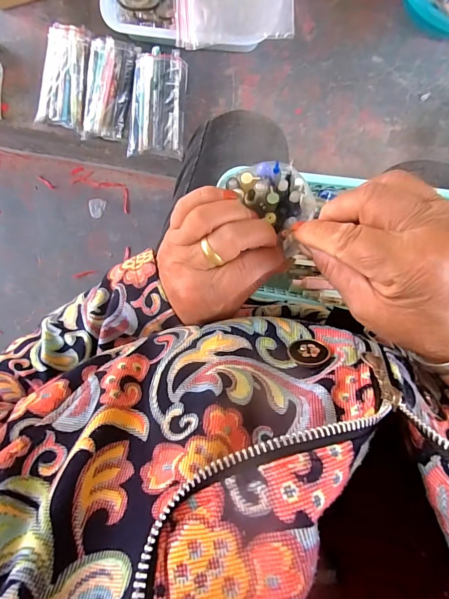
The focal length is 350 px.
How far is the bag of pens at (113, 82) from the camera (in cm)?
61.6
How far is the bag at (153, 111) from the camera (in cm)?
60.8
